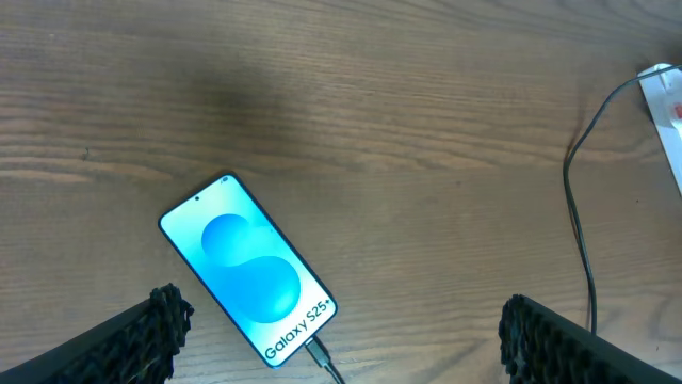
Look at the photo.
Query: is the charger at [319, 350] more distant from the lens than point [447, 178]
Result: no
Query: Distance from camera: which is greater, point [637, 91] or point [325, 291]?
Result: point [637, 91]
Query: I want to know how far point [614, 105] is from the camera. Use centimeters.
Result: 49.4 cm
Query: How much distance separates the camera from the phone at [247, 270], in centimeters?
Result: 28.9 cm
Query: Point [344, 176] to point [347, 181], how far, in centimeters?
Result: 0.6 cm
